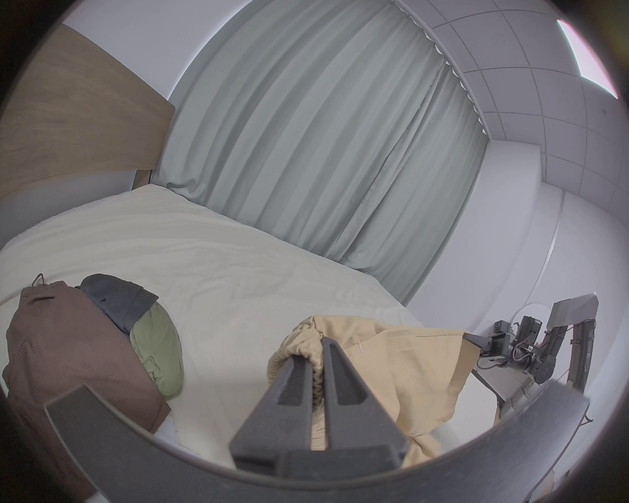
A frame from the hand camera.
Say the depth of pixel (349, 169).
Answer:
Around 45.3 in.
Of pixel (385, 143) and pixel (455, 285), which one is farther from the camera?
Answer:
Pixel (455, 285).
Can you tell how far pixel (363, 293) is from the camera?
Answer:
Around 39.9 in.
